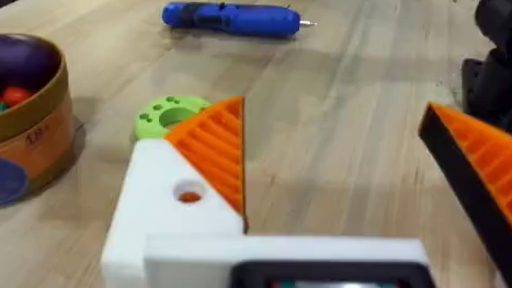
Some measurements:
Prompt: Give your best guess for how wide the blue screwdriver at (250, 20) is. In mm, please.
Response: 43 millimetres.

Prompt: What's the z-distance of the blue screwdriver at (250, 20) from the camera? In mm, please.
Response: 575 millimetres.

